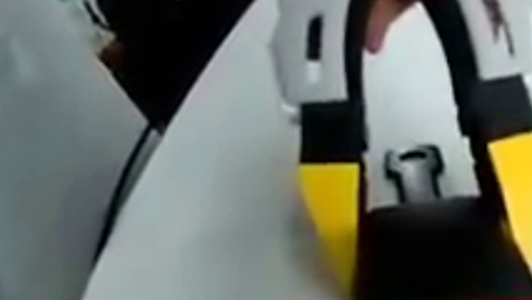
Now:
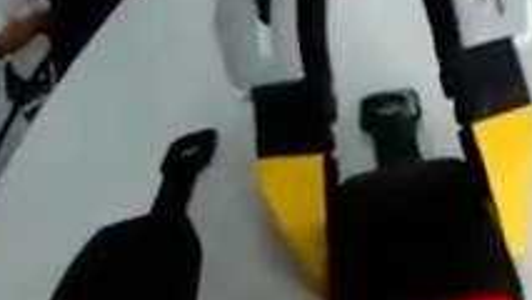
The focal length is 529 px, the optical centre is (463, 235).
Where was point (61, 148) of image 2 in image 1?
[226, 153]
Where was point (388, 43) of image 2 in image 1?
out of view
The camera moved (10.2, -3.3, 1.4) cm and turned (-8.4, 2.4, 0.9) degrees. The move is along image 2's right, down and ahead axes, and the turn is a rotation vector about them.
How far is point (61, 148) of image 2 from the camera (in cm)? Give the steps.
In image 1: (226, 153)
Lens distortion: too large to triangulate
Depth ~ 26.5 cm
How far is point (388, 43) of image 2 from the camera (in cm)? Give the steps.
In image 1: out of view, so can't triangulate
Depth ~ 30.4 cm
